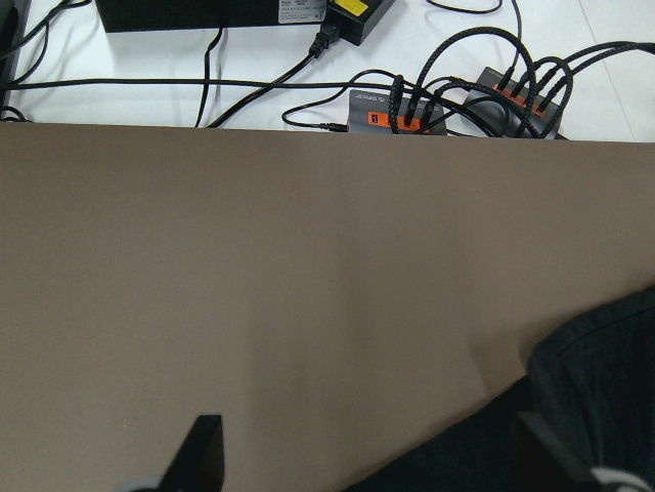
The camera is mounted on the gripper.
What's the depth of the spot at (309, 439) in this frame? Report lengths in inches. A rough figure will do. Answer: 11 inches
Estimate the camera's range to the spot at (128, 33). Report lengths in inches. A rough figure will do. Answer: 19 inches
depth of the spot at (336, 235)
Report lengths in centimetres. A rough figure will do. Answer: 34 centimetres
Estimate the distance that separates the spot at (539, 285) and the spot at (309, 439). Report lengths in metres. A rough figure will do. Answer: 0.20 metres
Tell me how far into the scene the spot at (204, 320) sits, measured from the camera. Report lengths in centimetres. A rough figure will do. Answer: 30 centimetres
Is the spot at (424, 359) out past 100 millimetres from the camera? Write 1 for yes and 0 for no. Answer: 1
